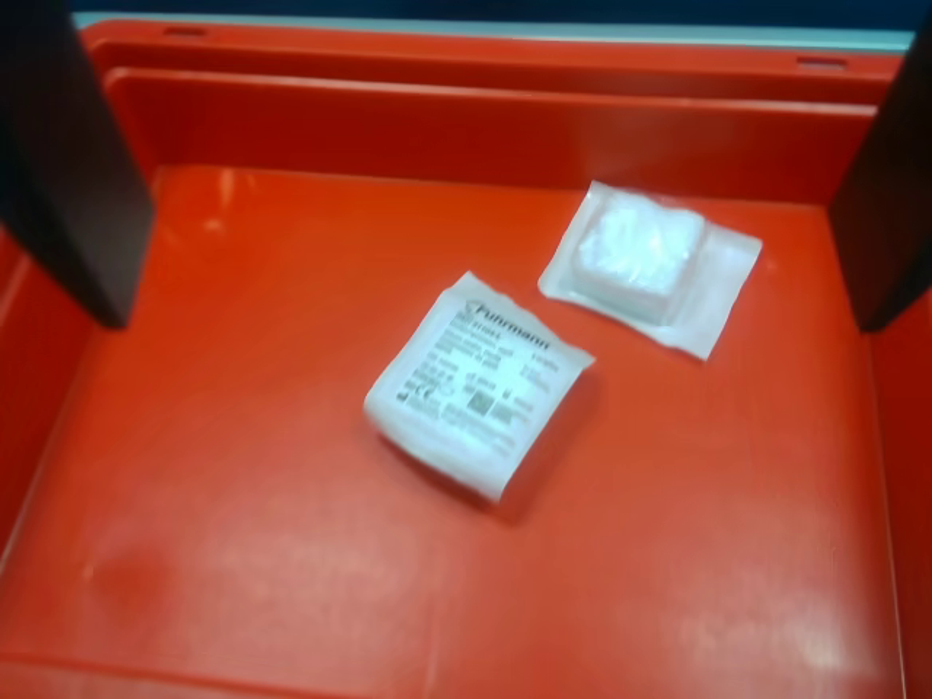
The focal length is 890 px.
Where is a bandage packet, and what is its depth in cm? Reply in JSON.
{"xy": [481, 377], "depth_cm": 36.7}
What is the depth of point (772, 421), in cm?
38.4
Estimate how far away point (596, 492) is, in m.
0.371
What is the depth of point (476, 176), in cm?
45.3
